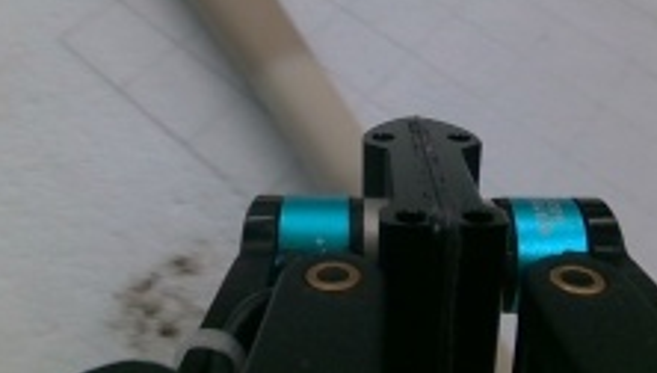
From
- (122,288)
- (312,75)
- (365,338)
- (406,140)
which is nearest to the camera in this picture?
(365,338)

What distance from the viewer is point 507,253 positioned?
78 mm

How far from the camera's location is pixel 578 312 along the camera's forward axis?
6.5cm

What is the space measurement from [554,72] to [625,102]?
20mm

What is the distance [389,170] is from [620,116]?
9.8 cm

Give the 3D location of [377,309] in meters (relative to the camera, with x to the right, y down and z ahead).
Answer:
(0.005, 0.012, 0.066)

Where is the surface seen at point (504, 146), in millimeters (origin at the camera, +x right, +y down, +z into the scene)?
(43, -10, 154)

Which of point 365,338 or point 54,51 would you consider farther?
point 54,51

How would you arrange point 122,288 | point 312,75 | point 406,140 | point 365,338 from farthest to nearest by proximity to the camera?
point 312,75, point 122,288, point 406,140, point 365,338

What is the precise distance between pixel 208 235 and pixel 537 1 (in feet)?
0.372

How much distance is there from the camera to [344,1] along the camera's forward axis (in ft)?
0.567

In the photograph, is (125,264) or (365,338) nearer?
(365,338)

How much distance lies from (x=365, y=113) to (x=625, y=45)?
79mm

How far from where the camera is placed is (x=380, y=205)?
82 mm

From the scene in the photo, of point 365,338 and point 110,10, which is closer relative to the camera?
point 365,338

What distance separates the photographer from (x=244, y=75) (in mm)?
158

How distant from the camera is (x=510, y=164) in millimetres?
152

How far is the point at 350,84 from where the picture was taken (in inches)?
6.24

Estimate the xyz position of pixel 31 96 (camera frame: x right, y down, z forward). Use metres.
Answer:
(-0.070, -0.021, 0.151)

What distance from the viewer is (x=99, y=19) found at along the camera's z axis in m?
0.164

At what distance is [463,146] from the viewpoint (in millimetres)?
93
